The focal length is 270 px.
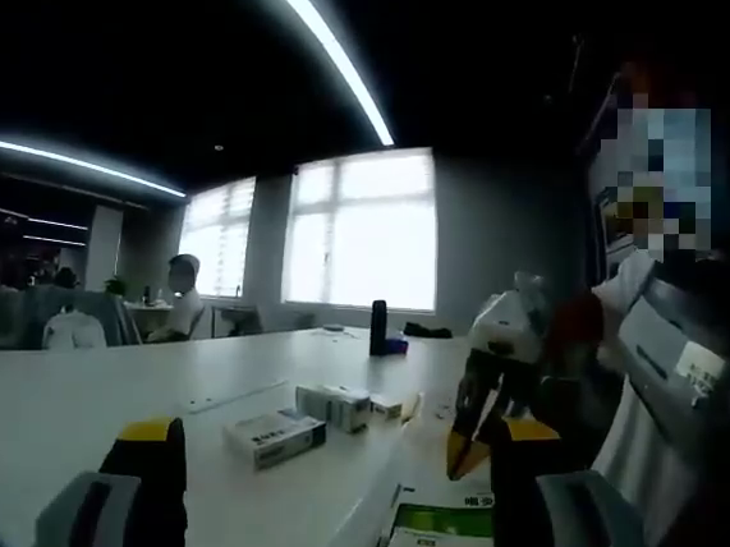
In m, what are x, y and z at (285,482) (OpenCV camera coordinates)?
(-0.084, 0.230, 0.225)

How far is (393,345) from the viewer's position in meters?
1.142

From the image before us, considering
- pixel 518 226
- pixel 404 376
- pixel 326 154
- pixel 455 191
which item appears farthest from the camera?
pixel 326 154

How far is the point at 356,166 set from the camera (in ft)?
9.929

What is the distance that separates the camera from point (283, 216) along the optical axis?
320.1cm

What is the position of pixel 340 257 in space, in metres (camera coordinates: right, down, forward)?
(-0.264, -0.174, 2.953)

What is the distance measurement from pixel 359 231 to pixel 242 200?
191.0 cm

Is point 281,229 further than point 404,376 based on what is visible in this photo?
Yes

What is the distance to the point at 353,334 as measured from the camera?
68.23 inches

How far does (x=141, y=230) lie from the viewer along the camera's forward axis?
4295 millimetres

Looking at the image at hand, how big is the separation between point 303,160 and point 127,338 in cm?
298.0

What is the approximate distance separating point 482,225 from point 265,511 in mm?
2676

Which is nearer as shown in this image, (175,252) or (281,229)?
(281,229)

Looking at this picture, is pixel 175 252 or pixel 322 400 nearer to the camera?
pixel 322 400

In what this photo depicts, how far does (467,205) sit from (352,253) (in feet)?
4.310

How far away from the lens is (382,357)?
102.9 cm

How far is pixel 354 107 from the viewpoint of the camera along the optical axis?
8.193 ft

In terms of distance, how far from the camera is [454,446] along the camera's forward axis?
215mm

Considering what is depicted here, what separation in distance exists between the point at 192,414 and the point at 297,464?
0.219 meters

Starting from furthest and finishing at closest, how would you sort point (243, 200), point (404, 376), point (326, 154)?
point (243, 200) > point (326, 154) > point (404, 376)

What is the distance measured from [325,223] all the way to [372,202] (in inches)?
23.55

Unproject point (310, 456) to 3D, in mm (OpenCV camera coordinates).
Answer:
(-68, 237, 289)

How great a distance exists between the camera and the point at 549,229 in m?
2.169
